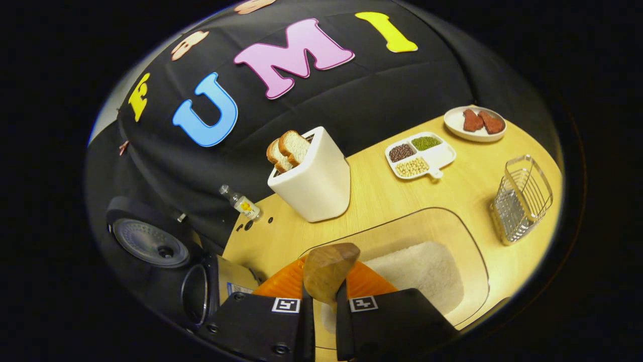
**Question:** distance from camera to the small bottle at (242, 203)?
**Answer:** 55.3 cm

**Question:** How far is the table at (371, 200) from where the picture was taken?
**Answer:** 36.4 cm

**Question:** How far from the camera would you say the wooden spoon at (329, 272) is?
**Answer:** 8.7 cm

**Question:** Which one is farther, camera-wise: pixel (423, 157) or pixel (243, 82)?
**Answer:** pixel (243, 82)

